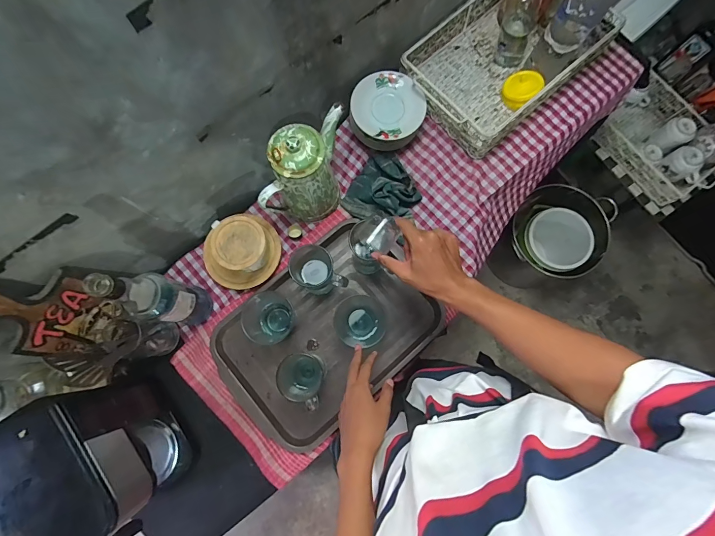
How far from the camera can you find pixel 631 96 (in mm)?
1160

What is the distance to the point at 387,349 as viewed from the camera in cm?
71.4

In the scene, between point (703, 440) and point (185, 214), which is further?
point (185, 214)

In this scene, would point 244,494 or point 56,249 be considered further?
point 244,494

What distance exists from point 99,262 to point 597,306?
1720 millimetres

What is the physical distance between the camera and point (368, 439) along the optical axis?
0.459m

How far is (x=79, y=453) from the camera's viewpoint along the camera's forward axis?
1.451 feet

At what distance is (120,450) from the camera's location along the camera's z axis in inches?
19.53

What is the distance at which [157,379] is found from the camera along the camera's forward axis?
2.245 feet

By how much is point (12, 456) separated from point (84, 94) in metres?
0.447

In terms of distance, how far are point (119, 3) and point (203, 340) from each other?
21.91 inches

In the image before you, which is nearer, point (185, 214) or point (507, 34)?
point (185, 214)

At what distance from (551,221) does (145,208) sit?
51.73 inches

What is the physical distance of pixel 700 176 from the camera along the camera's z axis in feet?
3.398

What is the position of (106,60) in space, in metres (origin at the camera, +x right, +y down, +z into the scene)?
(-0.269, -0.222, 0.375)

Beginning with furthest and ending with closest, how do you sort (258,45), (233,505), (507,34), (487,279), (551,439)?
(487,279) > (507,34) > (233,505) > (258,45) > (551,439)

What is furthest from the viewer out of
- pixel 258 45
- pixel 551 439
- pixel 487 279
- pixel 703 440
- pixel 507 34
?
pixel 487 279

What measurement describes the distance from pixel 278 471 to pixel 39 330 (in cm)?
46.9

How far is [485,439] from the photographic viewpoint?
32.4 centimetres

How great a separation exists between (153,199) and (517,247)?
3.516ft

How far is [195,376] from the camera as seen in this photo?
70.0 cm

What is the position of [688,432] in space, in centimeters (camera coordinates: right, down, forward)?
(25.4, 12.6, 26.8)

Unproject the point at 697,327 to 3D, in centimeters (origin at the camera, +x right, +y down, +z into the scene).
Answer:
(142.5, 24.8, 146.3)
